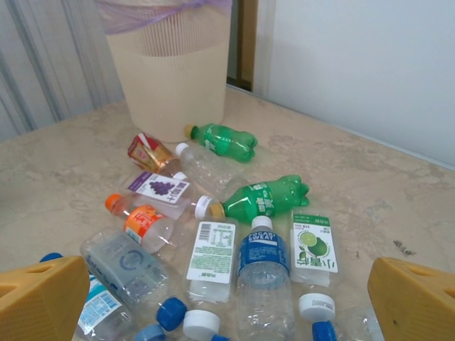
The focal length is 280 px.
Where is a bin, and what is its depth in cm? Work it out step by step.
Position in the image: (170, 82)
Edges: (117, 71), (226, 71)
Size in pixels = 226 - 117 = 109 px
Actual size ≈ 23.6 cm
Depth = focal length × actual size / size in pixels = 280 × 23.6 / 109 = 60.6 cm
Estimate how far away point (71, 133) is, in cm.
68.6
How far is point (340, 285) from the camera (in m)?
0.37
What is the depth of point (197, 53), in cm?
55.0
